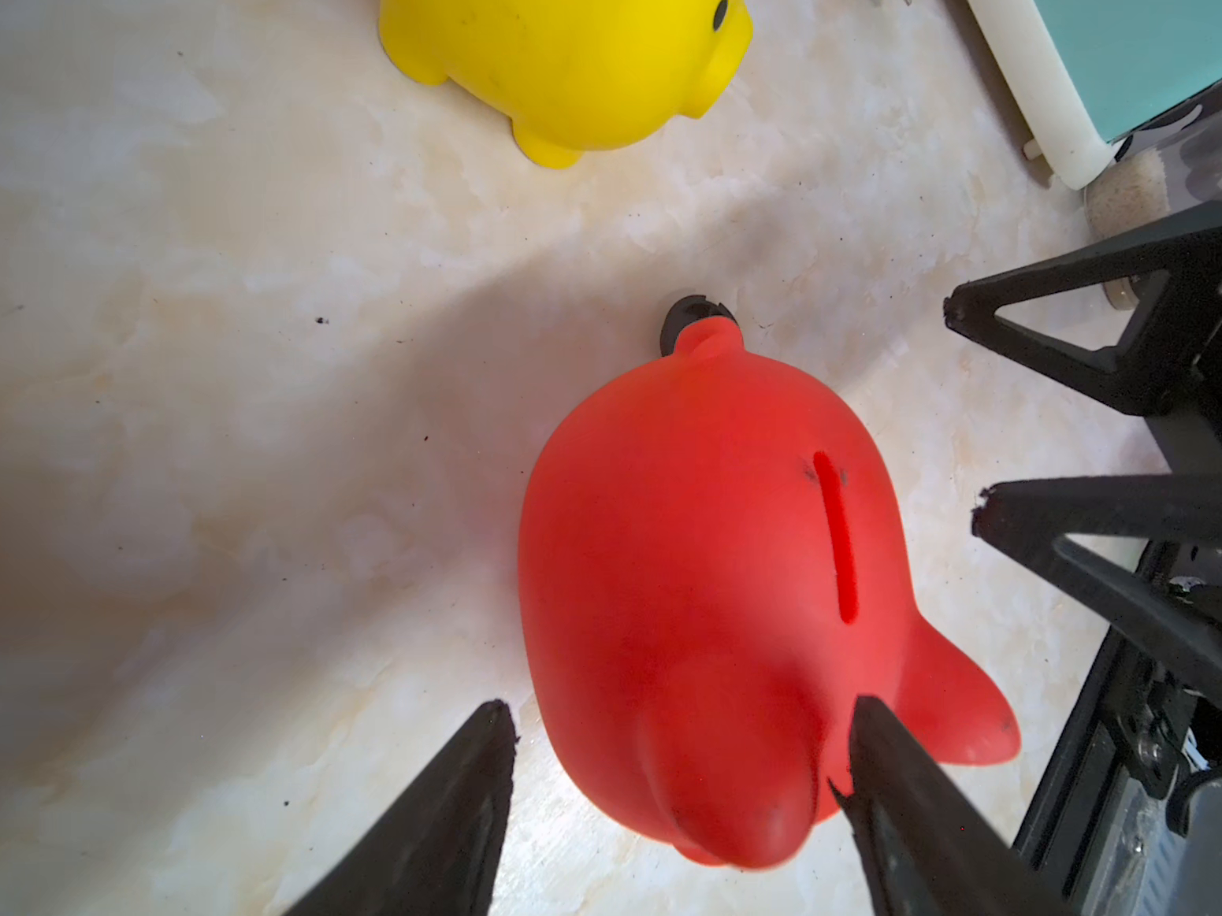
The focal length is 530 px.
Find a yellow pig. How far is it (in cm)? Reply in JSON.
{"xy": [588, 56], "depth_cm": 14.3}
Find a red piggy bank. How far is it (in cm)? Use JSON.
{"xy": [714, 575], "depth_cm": 10.1}
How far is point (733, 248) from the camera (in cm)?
23.8
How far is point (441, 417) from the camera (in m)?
0.172
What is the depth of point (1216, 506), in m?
0.101
